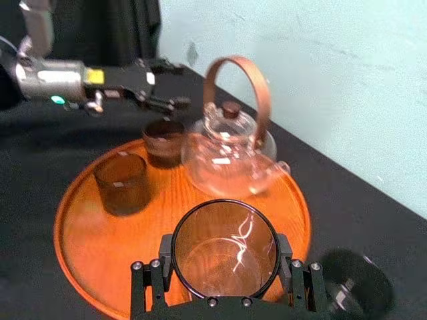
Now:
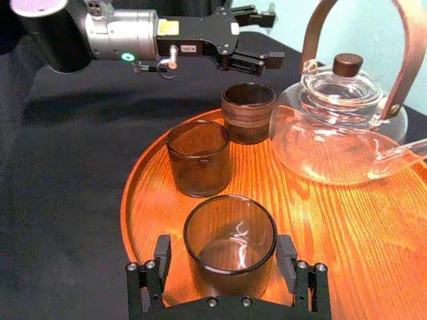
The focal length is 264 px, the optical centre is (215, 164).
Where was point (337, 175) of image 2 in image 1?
[232, 191]
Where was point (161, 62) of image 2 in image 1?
[88, 104]
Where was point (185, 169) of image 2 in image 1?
[111, 194]
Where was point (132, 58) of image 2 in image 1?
[62, 101]
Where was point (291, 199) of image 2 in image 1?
hidden
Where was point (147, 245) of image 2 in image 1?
[79, 259]
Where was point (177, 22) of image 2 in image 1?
[101, 72]
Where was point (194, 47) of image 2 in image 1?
[116, 91]
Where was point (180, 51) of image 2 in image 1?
[105, 96]
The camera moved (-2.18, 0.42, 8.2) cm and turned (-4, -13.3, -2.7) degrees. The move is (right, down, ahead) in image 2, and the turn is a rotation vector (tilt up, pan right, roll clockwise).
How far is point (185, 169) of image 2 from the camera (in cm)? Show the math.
Match in image 1: (111, 194)
Lens distortion: small
Corrected for the turn = (111, 194) rotated by (4, 13.3, 2.7) degrees = (176, 171)
Shift in x = 176 - 185 = -9 px, too small to triangulate
Depth by eye ≈ 26.4 cm
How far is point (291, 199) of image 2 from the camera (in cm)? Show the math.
Match in image 1: hidden, so can't triangulate
Depth by eye ≈ 28.0 cm
